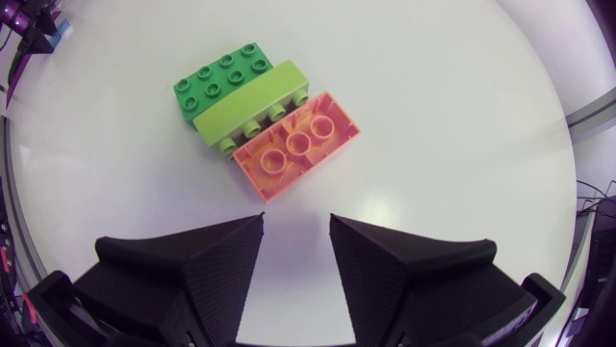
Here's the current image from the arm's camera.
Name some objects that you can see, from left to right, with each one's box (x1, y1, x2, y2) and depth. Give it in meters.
- light green toy brick: [173, 43, 272, 127], 0.119 m
- light green toy brick: [193, 61, 308, 157], 0.110 m
- pink toy brick: [233, 92, 360, 201], 0.117 m

